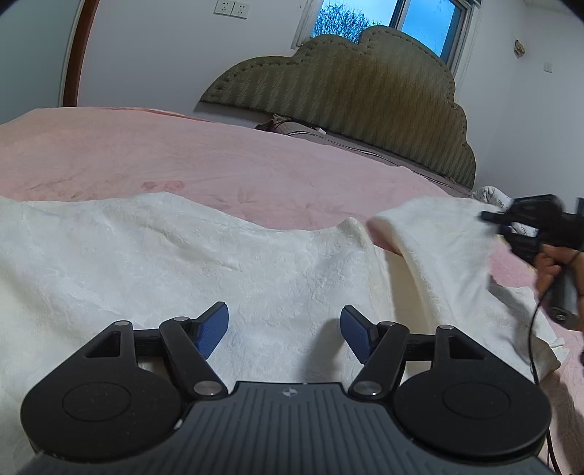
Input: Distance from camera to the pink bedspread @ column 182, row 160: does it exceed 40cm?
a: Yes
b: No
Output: b
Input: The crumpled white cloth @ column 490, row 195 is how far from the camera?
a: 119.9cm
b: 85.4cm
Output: b
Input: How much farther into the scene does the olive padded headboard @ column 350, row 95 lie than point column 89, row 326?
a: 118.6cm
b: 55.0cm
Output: a
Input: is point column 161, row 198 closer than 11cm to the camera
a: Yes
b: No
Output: b
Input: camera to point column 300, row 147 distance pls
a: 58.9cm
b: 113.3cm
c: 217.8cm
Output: a
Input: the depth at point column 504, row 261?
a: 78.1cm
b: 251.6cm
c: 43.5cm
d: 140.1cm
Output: c
